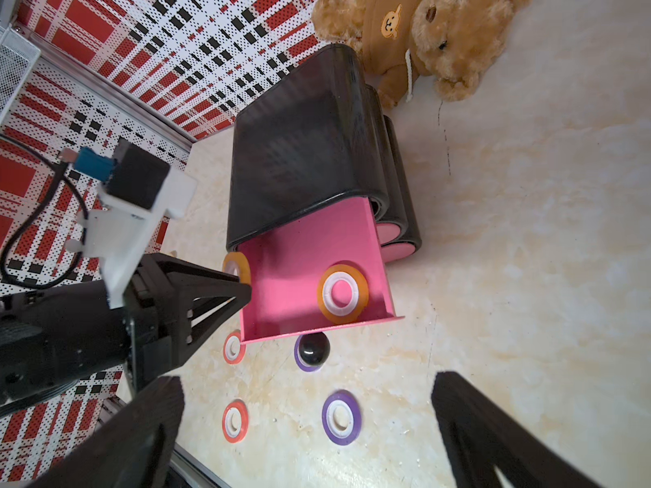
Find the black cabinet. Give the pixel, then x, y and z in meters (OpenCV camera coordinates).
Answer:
(300, 139), at (-0.029, -0.107, 0.299)

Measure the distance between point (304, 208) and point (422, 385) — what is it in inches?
9.50

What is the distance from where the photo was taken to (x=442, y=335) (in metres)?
0.341

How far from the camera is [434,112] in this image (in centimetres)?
44.0

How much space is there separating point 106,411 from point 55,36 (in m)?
0.826

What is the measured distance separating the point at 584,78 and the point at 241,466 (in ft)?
2.213

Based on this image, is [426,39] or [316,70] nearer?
[316,70]

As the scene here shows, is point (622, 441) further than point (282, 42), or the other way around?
point (282, 42)

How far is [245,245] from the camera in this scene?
0.324m

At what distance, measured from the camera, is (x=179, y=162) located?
2.811 feet

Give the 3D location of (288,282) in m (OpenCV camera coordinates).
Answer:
(-0.044, 0.042, 0.318)

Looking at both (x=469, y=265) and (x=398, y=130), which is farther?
(x=398, y=130)

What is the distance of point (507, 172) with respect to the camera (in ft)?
1.185

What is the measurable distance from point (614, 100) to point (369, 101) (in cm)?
26.9

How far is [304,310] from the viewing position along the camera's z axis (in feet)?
0.992

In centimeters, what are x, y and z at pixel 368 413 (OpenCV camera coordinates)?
(5.3, 20.0, 35.5)

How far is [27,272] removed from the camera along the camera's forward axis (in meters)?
0.558

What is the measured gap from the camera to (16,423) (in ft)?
1.748
